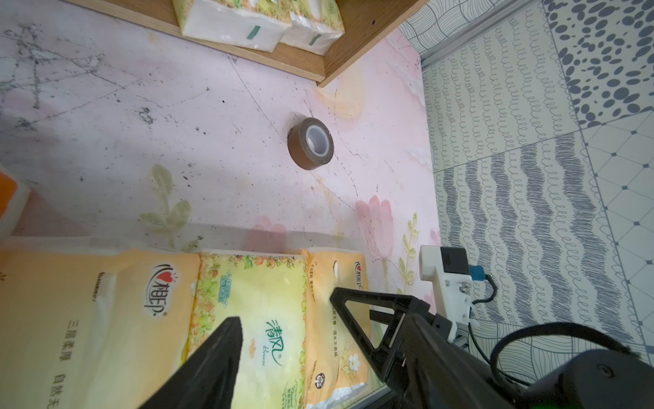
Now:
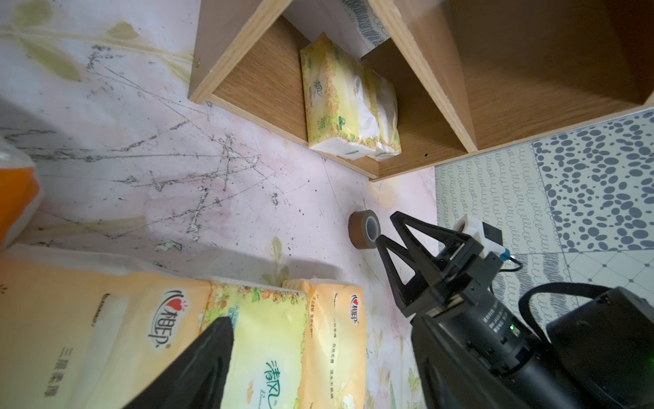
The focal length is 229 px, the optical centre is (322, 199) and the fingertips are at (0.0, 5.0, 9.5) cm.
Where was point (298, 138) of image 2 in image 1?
[164, 23]
